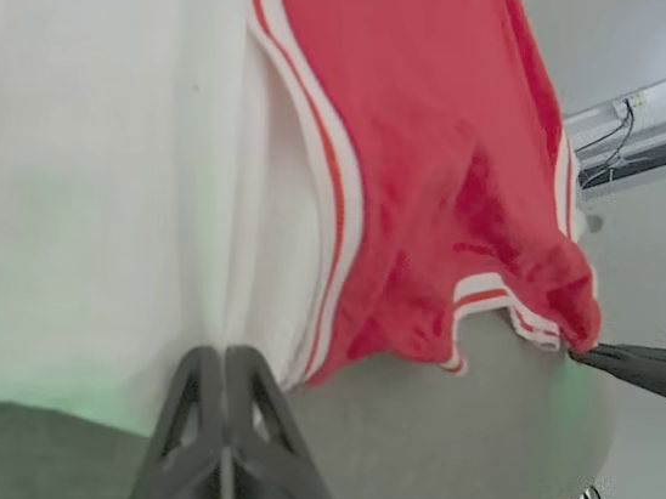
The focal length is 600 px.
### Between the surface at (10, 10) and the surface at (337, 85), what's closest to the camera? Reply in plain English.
Looking at the surface at (10, 10) and the surface at (337, 85), the camera sits closer to the surface at (10, 10).

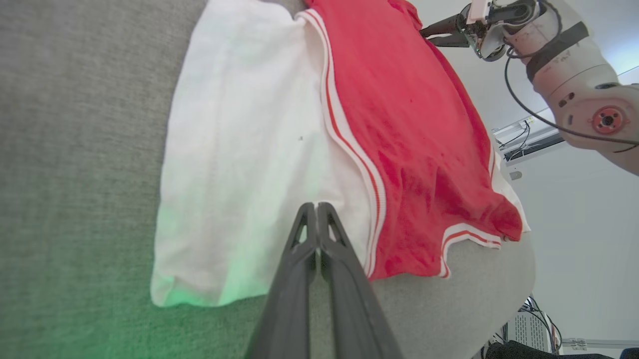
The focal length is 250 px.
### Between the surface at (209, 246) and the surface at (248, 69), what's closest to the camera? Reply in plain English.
Looking at the surface at (209, 246) and the surface at (248, 69), the camera sits closer to the surface at (209, 246).

